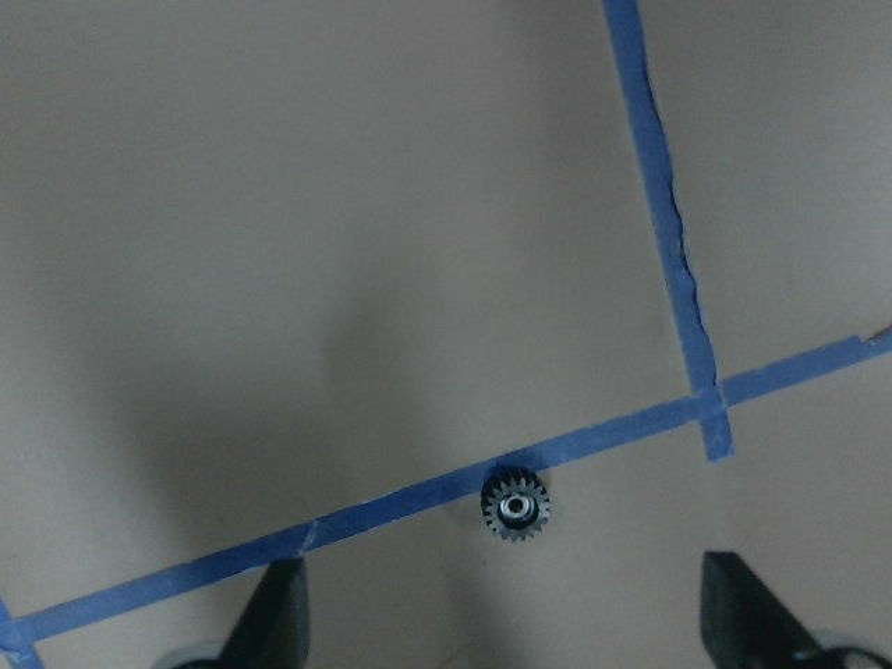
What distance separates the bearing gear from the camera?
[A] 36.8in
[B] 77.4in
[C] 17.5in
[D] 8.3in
D
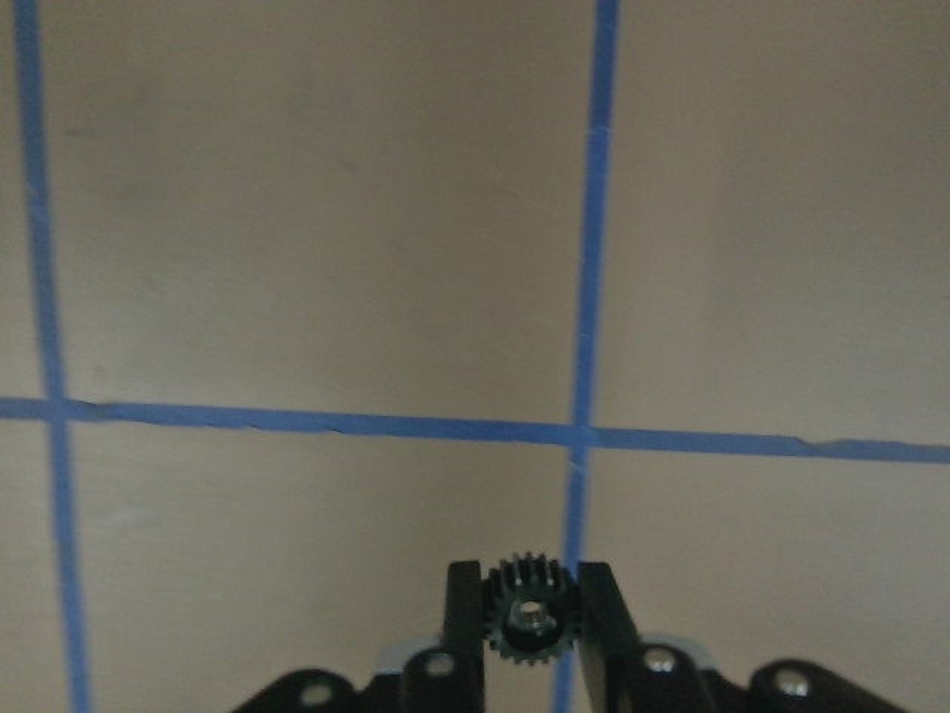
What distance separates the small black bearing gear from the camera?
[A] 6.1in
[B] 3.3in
A
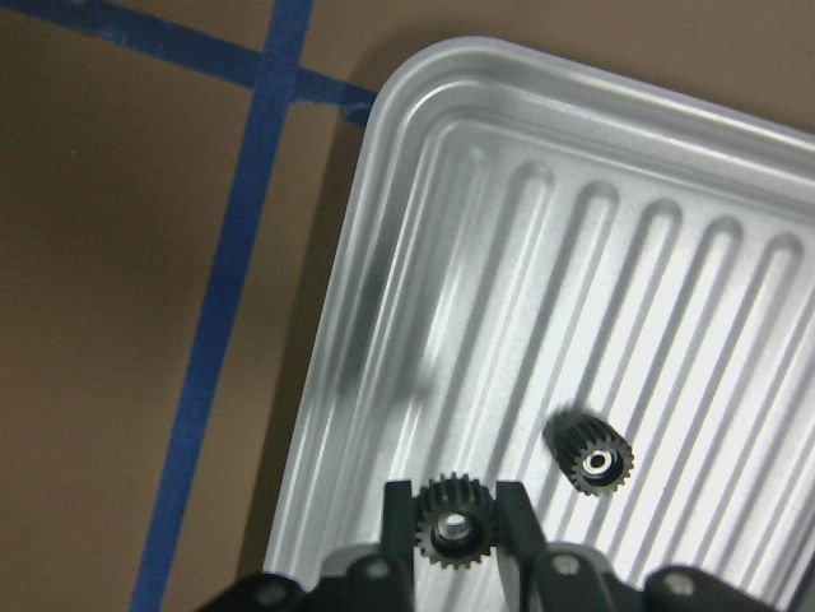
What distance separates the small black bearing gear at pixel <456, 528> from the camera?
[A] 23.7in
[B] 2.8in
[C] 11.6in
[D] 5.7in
D
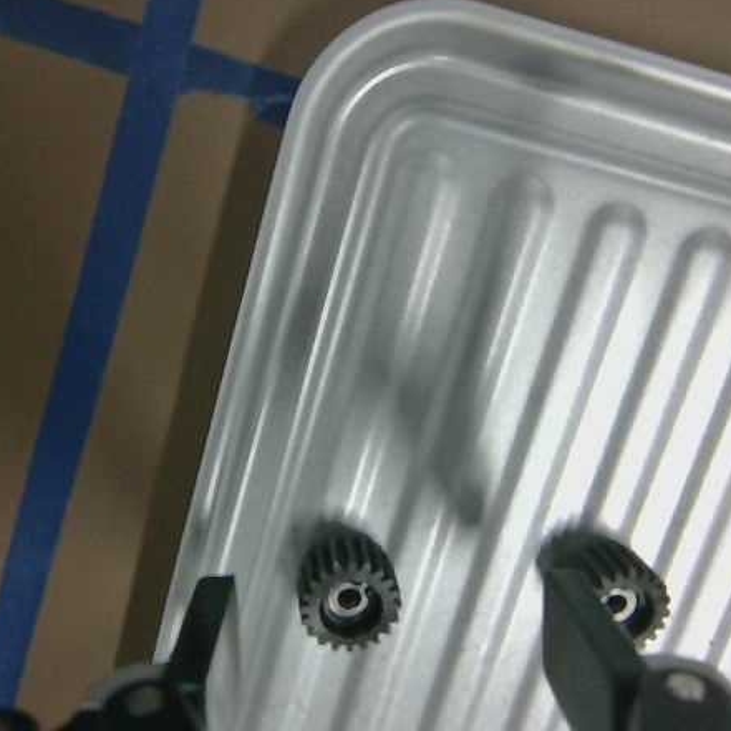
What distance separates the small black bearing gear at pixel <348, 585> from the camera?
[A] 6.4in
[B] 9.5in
A
